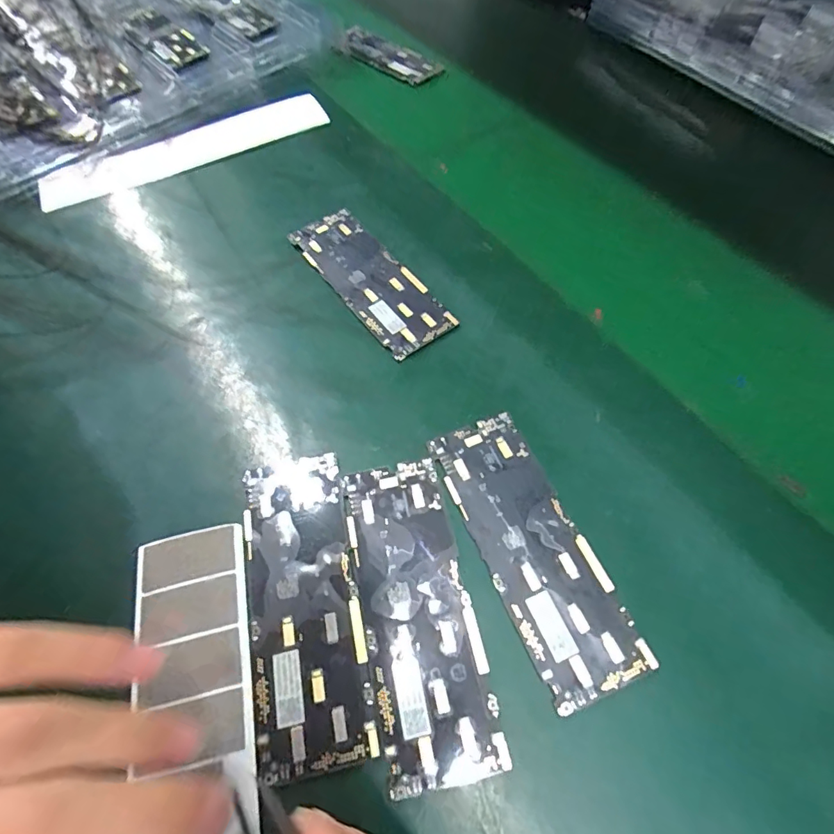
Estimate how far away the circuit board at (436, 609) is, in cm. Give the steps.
Edges: (380, 469), (453, 788)
True span ≈ 13.5 cm
Span in the image = √((453 − 380)² + (788 − 469)²) = 327 px
Focal length ≈ 480 px
Depth = focal length × true span ÷ span in the image = 480 × 13.5 ÷ 327 = 19.8 cm
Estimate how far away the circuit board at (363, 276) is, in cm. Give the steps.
Edges: (316, 221), (430, 343)
True span ≈ 10.3 cm
Span in the image = √((430 − 316)² + (343 − 221)²) = 167 px
Depth = focal length × true span ÷ span in the image = 480 × 10.3 ÷ 167 = 29.6 cm
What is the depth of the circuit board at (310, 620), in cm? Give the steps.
Edges: (287, 461), (323, 775)
True span ≈ 13.2 cm
Span in the image = √((323 − 287)² + (775 − 461)²) = 316 px
Depth = focal length × true span ÷ span in the image = 480 × 13.2 ÷ 316 = 20.1 cm
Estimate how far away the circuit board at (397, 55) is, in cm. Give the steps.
Edges: (344, 35), (438, 76)
True span ≈ 9.8 cm
Span in the image = √((438 − 344)² + (76 − 35)²) = 103 px
Depth = focal length × true span ÷ span in the image = 480 × 9.8 ÷ 103 = 45.7 cm
